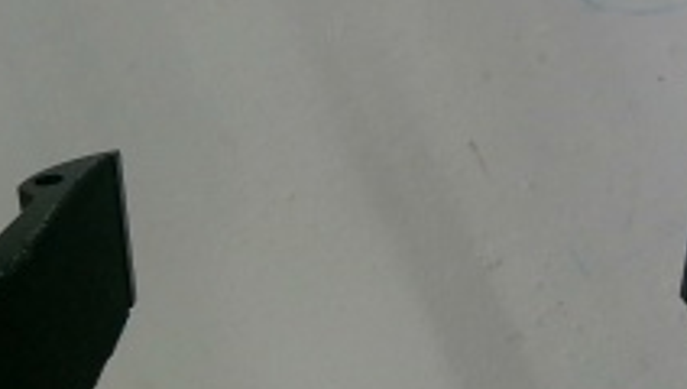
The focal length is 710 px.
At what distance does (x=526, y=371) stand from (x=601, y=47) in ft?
0.409

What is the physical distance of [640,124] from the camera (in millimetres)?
265

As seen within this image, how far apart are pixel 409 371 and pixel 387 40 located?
0.408 feet

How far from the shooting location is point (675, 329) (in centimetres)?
26.2

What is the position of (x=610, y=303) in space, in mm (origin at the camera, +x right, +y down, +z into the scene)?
(98, 39, 263)

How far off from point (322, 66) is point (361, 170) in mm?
43

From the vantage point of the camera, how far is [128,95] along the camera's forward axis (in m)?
0.272

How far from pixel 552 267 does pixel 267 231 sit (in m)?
0.107

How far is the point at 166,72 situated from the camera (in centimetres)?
27.1

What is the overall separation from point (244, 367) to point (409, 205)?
0.283 feet

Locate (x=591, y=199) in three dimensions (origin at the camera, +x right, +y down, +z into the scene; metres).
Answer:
(0.092, 0.001, 0.265)

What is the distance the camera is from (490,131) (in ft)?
0.875

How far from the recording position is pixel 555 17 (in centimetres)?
26.7

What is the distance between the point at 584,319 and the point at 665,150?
0.229 ft

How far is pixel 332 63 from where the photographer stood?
26.9 cm

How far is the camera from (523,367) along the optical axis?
263 mm

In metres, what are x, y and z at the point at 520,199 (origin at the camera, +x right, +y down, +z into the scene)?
(0.066, 0.001, 0.265)

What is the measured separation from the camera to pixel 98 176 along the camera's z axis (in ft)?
0.309
